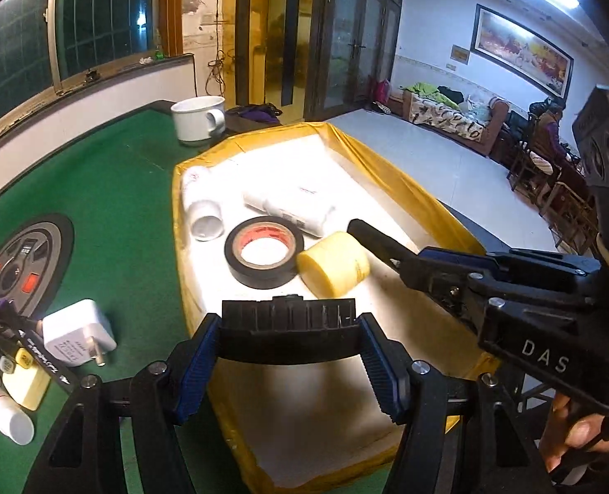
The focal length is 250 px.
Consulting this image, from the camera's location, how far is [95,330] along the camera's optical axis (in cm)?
11.4

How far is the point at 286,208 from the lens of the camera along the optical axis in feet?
0.671

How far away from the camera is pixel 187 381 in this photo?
66 mm

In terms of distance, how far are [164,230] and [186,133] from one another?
0.632 ft

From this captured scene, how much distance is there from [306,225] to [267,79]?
1.429m

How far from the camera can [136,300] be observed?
0.166 metres

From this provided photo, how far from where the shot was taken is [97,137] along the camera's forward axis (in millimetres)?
404

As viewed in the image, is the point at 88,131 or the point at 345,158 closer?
the point at 345,158

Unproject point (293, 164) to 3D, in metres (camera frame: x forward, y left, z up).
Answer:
(0.263, 0.011, 0.088)

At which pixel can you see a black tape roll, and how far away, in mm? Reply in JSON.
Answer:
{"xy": [264, 252], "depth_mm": 194}

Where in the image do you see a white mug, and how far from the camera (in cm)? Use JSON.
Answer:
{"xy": [197, 118], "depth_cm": 31.1}

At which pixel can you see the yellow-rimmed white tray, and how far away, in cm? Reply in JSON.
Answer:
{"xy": [404, 186], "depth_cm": 21.0}

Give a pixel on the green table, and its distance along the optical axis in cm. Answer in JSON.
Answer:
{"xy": [107, 186], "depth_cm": 26.8}

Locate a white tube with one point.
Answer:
(0, 409)

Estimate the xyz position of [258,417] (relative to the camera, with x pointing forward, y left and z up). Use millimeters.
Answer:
(122, 25, -98)

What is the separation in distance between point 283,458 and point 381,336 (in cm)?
9.4

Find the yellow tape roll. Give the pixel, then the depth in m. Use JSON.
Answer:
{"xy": [334, 263], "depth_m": 0.155}

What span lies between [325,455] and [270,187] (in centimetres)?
21.2

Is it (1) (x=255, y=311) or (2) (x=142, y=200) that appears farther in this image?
(2) (x=142, y=200)

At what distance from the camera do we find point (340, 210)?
0.763 ft

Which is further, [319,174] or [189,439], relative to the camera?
[319,174]

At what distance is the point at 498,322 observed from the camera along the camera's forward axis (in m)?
0.068

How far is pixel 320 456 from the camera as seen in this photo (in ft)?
0.354
